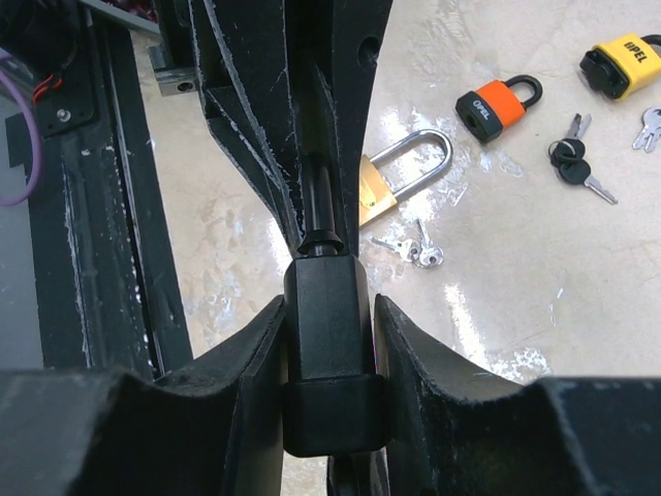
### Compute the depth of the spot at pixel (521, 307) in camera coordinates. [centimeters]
33 cm

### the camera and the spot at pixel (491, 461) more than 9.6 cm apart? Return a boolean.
False

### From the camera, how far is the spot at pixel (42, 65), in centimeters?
45 cm

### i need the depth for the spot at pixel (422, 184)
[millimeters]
366 mm

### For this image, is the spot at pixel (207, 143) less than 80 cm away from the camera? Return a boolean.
True

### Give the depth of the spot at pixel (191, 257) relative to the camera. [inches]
16 in

